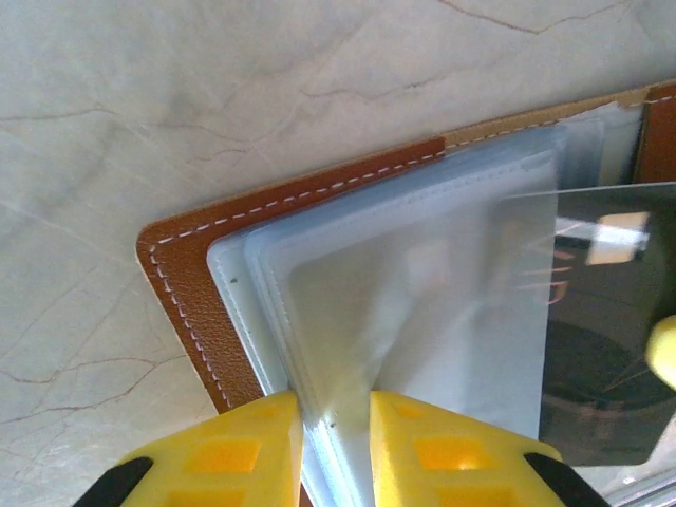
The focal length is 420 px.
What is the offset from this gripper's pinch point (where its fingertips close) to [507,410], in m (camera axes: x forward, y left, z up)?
(0.008, -0.042, -0.003)

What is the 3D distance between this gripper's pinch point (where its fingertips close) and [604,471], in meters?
0.164

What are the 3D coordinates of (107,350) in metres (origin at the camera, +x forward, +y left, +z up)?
(0.080, 0.044, -0.019)

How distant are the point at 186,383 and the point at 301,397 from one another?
2.7 cm

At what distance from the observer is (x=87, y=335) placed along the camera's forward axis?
0.077 m

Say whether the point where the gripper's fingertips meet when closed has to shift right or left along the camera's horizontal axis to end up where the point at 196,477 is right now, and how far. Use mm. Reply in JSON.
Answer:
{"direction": "left", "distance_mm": 20}

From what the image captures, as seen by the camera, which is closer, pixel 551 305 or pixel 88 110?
pixel 88 110

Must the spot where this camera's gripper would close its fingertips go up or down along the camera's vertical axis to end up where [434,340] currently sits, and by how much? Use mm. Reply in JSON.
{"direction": "up", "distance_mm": 18}

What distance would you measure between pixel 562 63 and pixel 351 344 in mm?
68

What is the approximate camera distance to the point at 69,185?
6.4 centimetres

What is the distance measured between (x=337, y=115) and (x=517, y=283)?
0.048 m

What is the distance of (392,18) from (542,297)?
0.062m

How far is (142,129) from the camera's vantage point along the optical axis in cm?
6.3

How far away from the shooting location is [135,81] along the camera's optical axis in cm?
6.0

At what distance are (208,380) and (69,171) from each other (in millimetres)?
49

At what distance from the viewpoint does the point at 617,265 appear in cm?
8.4

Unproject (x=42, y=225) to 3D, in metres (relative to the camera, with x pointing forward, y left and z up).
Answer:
(0.066, 0.046, 0.005)

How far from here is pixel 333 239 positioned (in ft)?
0.228

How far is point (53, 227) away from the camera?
66 mm

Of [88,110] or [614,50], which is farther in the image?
[614,50]

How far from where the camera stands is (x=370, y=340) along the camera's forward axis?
3.15 inches

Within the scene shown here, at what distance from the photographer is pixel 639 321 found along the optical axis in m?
0.092

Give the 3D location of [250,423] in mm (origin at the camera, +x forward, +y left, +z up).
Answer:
(74, 14, -30)

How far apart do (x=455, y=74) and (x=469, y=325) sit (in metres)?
0.049
